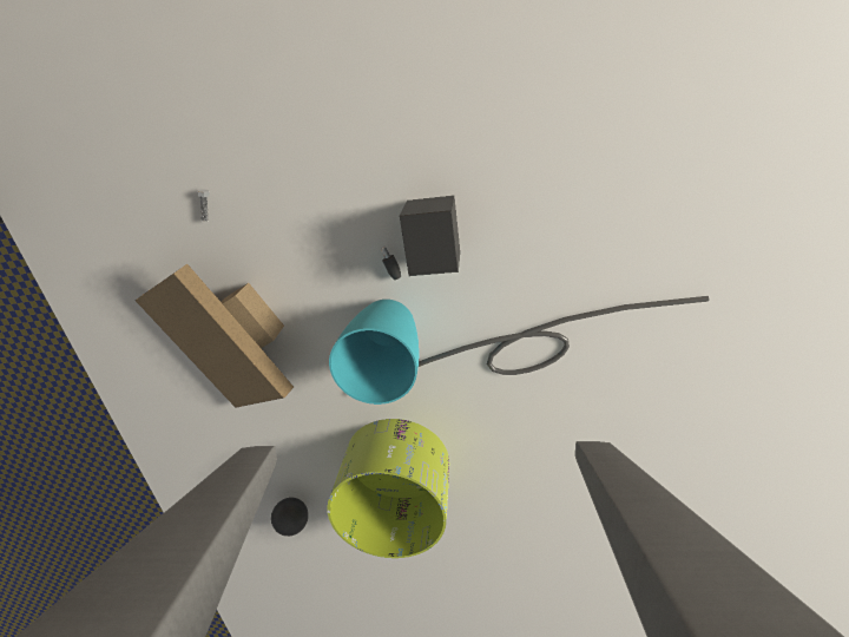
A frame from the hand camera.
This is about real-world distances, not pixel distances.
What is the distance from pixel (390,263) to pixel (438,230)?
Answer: 7.2 cm
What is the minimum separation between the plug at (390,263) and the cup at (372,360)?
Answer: 2.1 cm
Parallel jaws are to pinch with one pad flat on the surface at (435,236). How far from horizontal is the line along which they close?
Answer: 90°
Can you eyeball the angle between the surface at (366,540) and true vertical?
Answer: 0°
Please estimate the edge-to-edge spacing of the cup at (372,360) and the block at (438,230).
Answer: 3.9 cm
